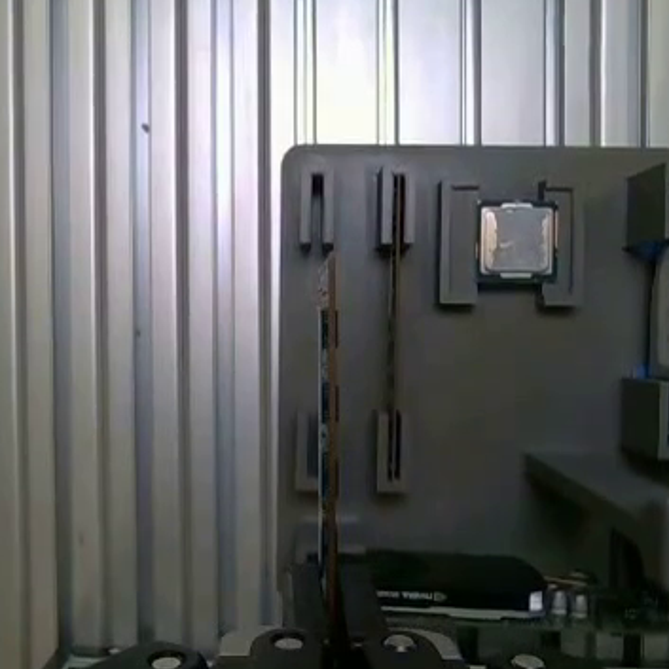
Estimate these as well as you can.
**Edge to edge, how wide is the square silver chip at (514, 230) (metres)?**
Maybe 0.033 metres.

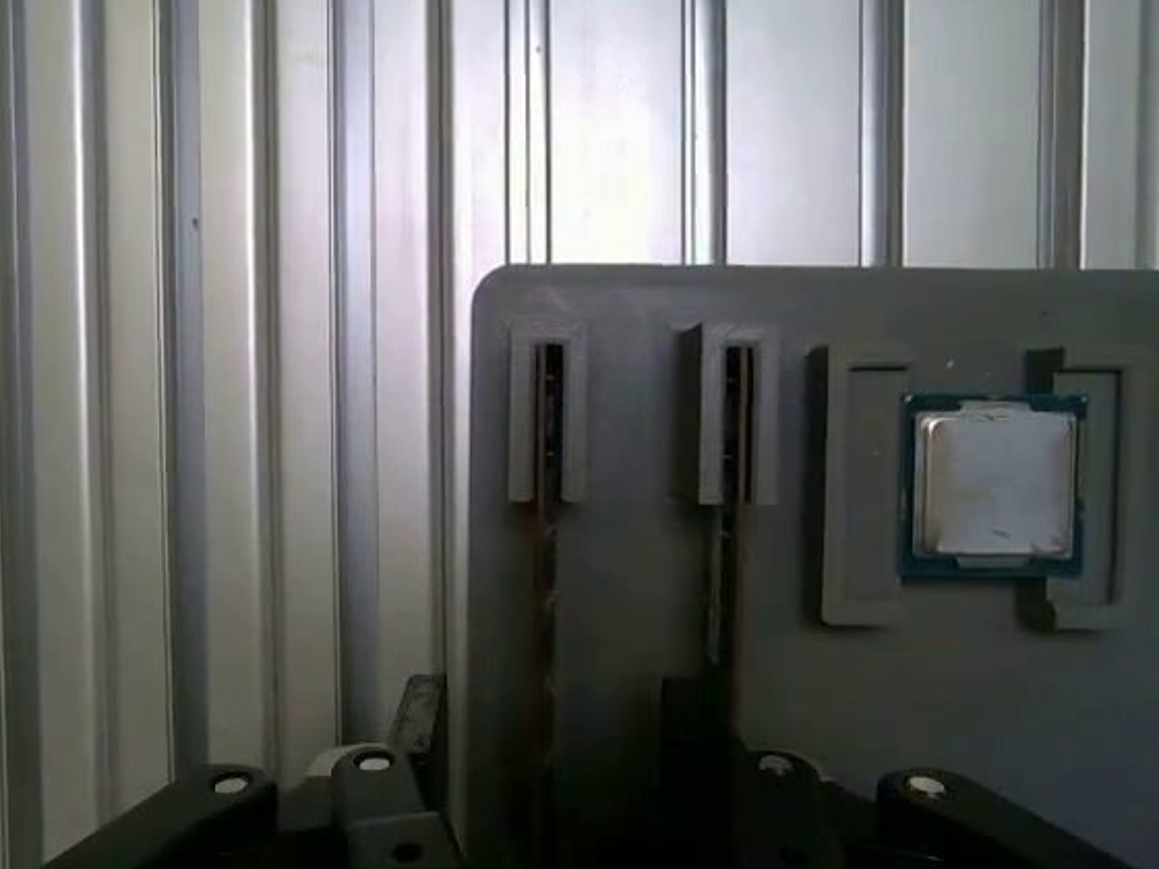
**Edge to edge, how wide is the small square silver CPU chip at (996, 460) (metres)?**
Maybe 0.033 metres.

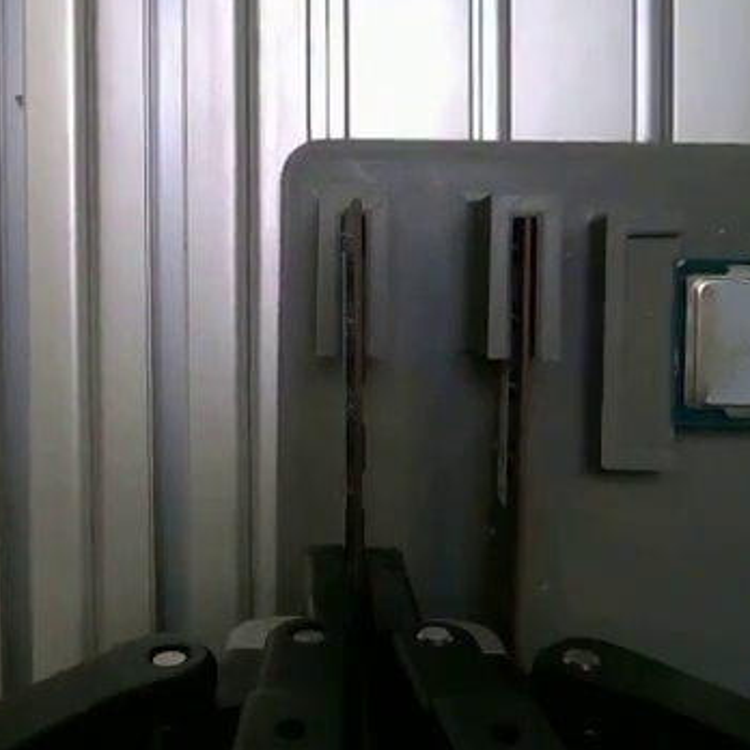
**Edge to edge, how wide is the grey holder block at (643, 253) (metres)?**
Maybe 0.015 metres.

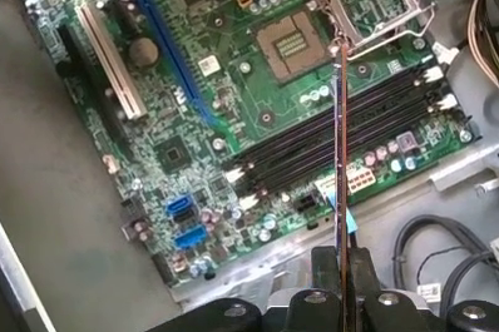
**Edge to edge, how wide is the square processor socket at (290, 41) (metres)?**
Maybe 0.039 metres.

